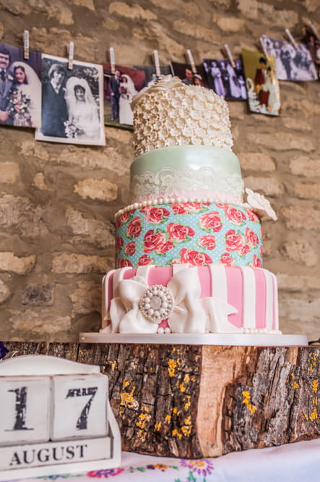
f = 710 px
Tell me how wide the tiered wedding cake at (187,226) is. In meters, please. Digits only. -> 0.255
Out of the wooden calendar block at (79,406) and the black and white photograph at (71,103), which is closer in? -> wooden calendar block
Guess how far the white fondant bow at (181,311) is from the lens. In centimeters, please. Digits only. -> 106.5
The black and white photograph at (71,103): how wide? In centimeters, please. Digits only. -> 14.5
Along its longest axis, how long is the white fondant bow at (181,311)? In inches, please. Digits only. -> 7.5
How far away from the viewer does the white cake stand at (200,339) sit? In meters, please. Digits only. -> 1.003
